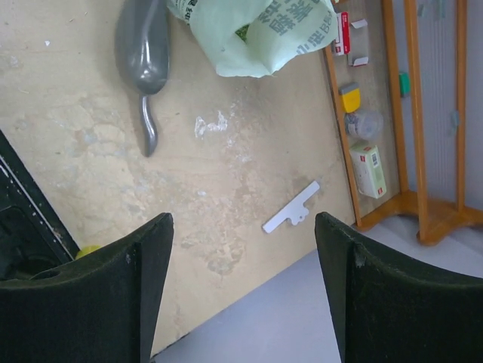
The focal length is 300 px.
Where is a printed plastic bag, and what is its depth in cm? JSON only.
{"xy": [285, 29], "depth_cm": 32.2}
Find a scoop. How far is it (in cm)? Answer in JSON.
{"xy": [143, 30], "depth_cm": 39.5}
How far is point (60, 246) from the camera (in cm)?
43.5
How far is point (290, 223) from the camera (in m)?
0.62
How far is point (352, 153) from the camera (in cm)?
63.0
